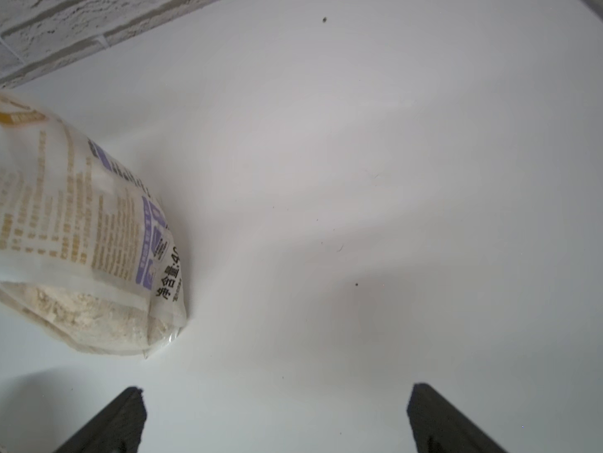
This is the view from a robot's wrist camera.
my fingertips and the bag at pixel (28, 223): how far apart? 14.6 cm
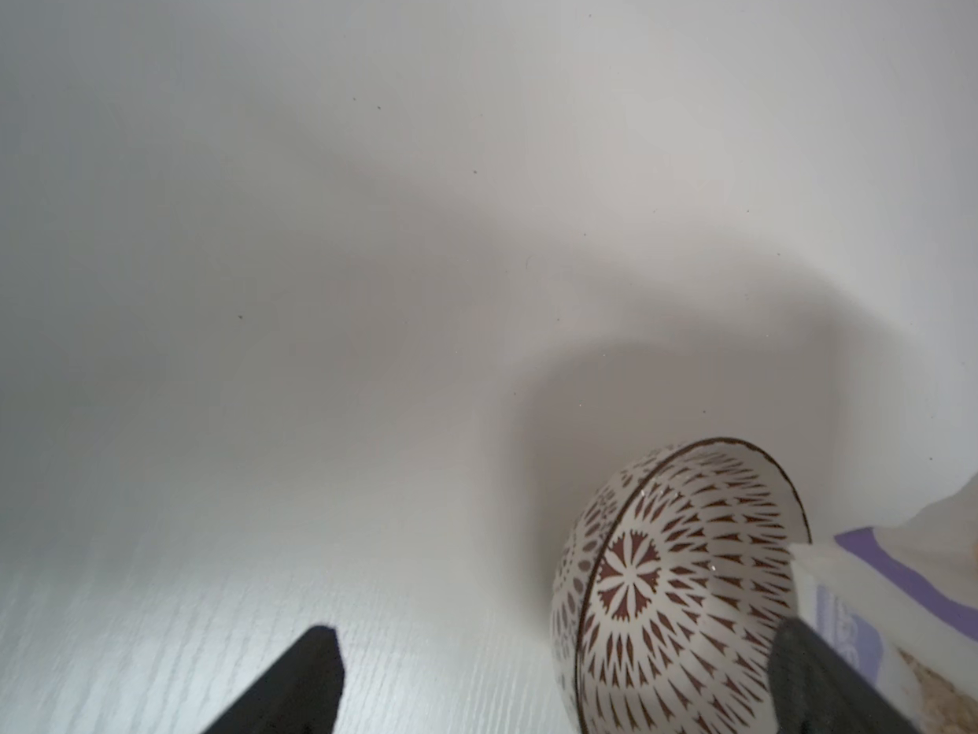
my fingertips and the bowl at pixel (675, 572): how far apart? 13.2 cm
